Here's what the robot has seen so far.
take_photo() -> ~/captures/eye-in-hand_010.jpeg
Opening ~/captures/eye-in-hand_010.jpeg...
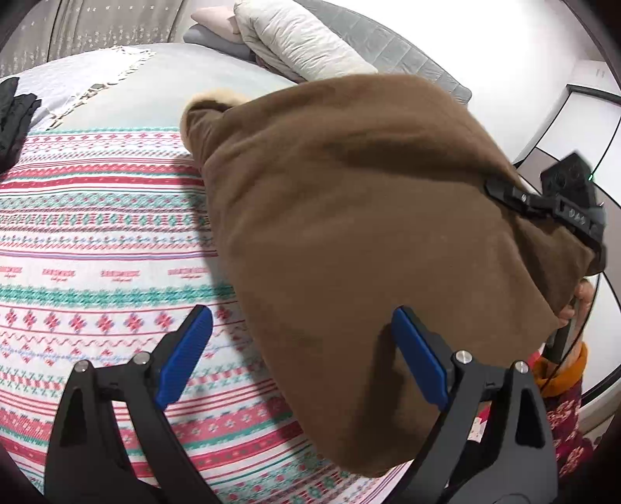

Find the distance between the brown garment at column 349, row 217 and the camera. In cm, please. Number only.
13.5

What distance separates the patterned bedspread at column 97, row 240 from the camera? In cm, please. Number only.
15.4

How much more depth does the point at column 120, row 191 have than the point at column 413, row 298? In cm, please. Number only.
8.2

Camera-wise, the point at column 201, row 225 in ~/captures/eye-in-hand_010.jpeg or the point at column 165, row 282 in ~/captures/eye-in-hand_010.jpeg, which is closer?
point at column 165, row 282 in ~/captures/eye-in-hand_010.jpeg

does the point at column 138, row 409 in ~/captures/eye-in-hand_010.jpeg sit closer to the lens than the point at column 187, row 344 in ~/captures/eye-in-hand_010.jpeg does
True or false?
true

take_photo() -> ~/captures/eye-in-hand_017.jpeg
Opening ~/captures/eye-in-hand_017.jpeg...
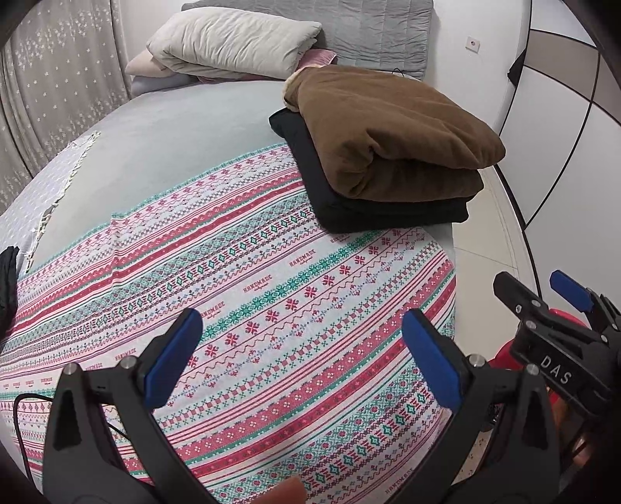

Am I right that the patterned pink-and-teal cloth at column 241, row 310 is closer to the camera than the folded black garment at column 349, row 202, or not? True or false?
true

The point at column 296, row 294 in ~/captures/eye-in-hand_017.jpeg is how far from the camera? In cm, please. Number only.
26.6

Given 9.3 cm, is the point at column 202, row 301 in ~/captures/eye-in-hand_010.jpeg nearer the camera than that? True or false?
false

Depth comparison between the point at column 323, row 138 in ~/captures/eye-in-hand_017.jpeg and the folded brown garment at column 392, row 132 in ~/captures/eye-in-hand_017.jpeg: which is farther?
point at column 323, row 138 in ~/captures/eye-in-hand_017.jpeg

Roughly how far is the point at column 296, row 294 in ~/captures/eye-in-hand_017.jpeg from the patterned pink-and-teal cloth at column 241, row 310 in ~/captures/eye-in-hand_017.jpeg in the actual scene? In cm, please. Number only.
6.5

